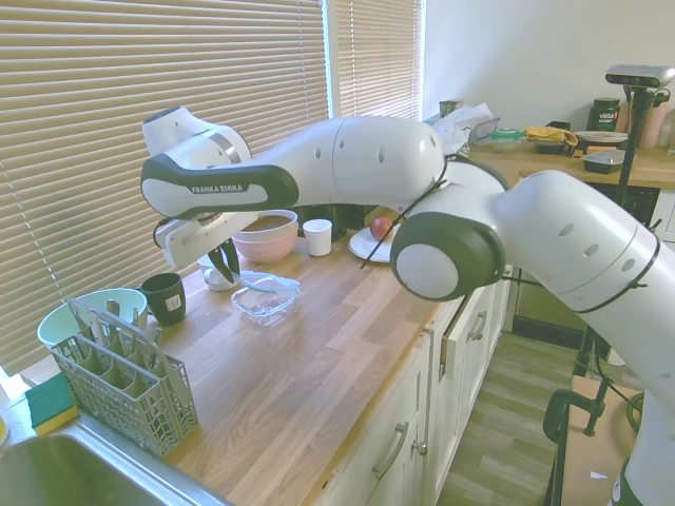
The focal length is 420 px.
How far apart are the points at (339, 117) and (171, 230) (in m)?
0.38
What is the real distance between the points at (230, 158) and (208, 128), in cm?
6.4
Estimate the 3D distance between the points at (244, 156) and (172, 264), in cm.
24.2
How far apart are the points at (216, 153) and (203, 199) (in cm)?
9.2
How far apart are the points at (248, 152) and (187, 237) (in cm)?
20.4
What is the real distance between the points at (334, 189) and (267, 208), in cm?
9.2
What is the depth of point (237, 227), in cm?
81.7
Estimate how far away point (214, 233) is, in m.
0.78
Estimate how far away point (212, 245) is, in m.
0.79
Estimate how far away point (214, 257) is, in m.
0.81
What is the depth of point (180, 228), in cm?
73.1
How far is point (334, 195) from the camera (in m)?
0.52
